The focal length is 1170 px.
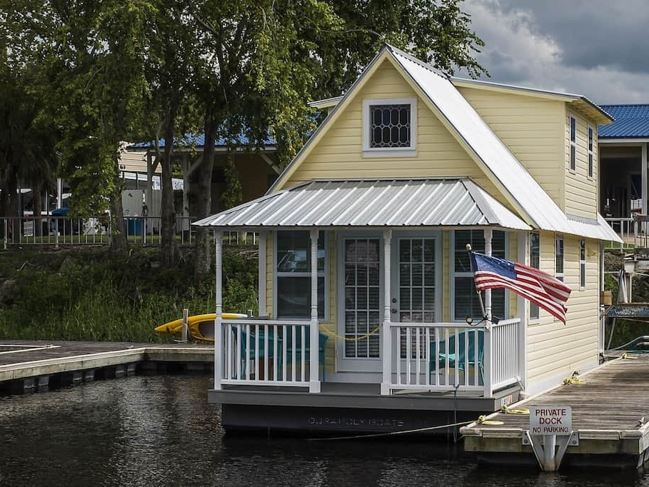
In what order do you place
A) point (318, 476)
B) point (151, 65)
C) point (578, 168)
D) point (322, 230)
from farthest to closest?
point (151, 65) → point (578, 168) → point (322, 230) → point (318, 476)

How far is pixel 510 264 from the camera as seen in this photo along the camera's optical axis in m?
15.8

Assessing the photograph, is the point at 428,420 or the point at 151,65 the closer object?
the point at 428,420

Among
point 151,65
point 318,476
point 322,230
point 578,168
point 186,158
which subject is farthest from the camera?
point 186,158

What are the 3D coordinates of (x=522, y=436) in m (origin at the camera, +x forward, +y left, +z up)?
(14.54, -2.47, -2.41)

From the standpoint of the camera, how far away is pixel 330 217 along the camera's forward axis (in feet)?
55.2

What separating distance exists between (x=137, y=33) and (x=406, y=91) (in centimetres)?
1149

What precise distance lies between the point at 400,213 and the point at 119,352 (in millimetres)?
12170

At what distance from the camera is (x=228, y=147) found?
33.1 metres

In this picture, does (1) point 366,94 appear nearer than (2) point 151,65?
Yes

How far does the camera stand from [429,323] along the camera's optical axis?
16035 millimetres

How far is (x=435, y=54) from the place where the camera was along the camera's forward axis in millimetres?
34285

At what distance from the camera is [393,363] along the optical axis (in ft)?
57.6

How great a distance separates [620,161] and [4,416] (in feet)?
86.6

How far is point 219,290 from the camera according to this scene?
17.2 metres

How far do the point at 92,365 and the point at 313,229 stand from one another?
34.8 feet

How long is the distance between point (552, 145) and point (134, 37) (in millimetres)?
11772

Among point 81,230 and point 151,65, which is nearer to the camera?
point 151,65

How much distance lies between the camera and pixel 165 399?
22.6 meters

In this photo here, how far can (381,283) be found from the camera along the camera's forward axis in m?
18.1

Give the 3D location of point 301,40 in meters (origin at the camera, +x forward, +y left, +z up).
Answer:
(30.74, 0.60, 5.34)

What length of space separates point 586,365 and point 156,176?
38.0 meters

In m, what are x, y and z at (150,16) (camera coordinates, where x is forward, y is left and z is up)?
(28.96, 4.31, 5.63)
